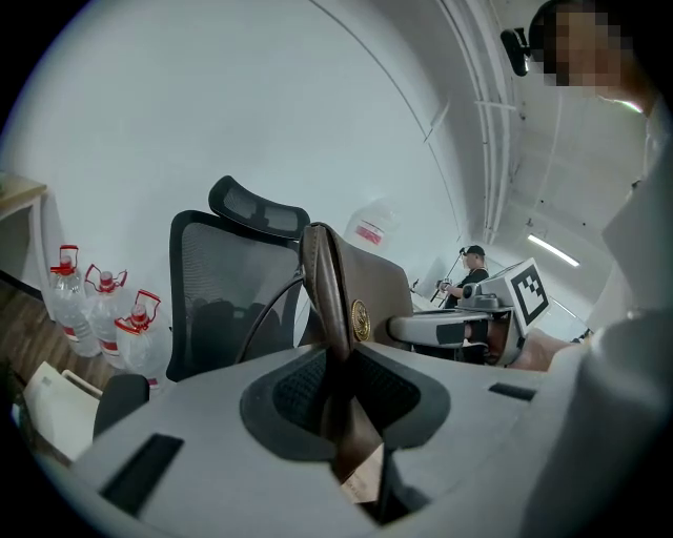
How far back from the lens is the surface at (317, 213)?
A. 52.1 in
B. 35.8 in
B
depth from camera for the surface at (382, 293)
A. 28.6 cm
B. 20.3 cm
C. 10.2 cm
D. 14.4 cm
D
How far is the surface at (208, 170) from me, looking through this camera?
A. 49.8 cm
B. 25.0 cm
A
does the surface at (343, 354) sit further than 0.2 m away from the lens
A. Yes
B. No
B
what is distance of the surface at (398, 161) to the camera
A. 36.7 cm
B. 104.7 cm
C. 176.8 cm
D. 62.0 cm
B
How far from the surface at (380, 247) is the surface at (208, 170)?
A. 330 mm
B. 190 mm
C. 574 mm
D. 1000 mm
D
